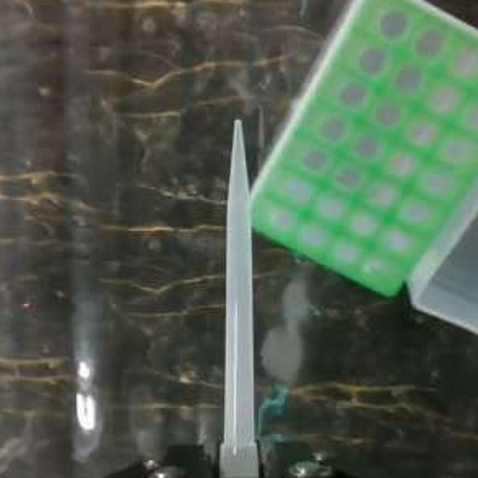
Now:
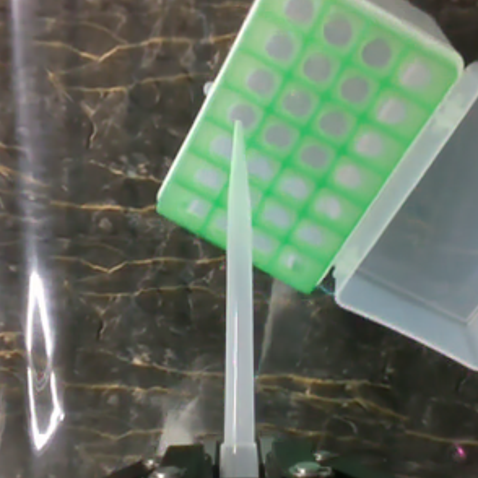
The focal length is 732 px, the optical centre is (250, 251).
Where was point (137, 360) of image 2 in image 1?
[184, 378]
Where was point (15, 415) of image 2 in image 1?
[59, 442]
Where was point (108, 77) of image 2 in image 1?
[160, 102]
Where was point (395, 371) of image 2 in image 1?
[441, 375]
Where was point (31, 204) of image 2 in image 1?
[81, 229]
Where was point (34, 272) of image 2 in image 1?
[81, 296]
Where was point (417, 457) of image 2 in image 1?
[462, 458]
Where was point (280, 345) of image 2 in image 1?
[327, 355]
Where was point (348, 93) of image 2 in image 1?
[437, 103]
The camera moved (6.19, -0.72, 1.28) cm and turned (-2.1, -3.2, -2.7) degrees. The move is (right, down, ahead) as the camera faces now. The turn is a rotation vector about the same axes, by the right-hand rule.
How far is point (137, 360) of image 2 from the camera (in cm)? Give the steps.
Same point in image 1: (184, 378)
Lens distortion: small
Corrected for the turn = (184, 378) rotated by (2.1, 3.2, 2.7) degrees = (220, 348)
Parallax in x = 220 - 137 = 83 px
Pixels from centre = 220 - 250 = -30 px
Depth = (focal length * move right - pixels from centre * move ahead) / parallax = (732 * 6.19 - (-30) * 1.28) / 83 = (4531.08 - (-38.4)) / 83 = 4569.48 / 83 = 55.1 cm
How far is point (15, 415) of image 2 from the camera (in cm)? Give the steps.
Same point in image 1: (59, 442)
Lens distortion: small
Corrected for the turn = (59, 442) rotated by (2.1, 3.2, 2.7) degrees = (96, 403)
Parallax in x = 96 - 15 = 81 px
Pixels from centre = 96 - 250 = -154 px
Depth = (focal length * move right - pixels from centre * move ahead) / parallax = (732 * 6.19 - (-154) * 1.28) / 81 = (4531.08 - (-197.12)) / 81 = 4728.2 / 81 = 58.4 cm
